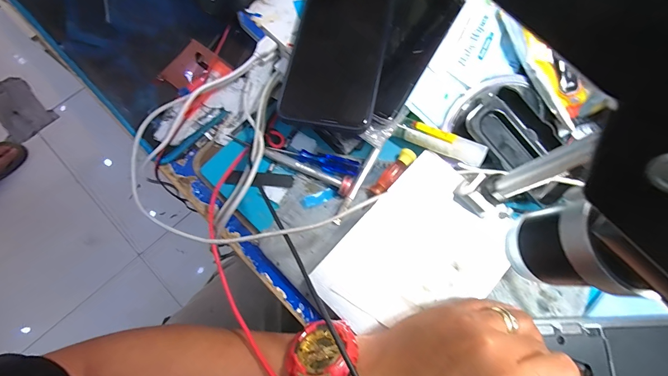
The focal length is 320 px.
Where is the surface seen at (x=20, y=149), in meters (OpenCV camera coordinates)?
(-1.055, -0.132, 1.074)

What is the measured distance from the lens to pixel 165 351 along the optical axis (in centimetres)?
25.3

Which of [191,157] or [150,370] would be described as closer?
[150,370]

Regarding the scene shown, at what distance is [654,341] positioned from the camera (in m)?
0.271

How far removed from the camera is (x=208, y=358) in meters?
0.246

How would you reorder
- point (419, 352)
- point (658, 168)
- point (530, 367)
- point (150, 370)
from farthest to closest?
point (150, 370), point (419, 352), point (530, 367), point (658, 168)

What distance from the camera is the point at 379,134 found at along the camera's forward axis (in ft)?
0.934

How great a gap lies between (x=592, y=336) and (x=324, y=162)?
0.261m

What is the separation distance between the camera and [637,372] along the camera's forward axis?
0.263 meters

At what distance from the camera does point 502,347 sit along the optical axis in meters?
0.204

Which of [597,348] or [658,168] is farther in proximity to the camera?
[597,348]

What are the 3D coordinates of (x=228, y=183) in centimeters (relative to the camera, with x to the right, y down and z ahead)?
(-9.6, -0.5, 29.3)

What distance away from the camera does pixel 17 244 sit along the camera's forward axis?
4.003 ft

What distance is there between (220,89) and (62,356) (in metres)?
0.262

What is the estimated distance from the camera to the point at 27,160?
110.9 cm

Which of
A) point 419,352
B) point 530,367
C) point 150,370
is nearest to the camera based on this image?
point 530,367

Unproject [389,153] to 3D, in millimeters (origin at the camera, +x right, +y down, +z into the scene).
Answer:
(54, -34, 315)

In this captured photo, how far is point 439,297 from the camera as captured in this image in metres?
0.274

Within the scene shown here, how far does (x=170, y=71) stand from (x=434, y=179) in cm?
27.9

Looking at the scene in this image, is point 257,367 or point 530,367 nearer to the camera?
point 530,367

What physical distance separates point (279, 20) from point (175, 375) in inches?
12.32

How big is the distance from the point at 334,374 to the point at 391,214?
133 mm

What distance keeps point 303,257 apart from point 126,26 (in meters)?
0.309
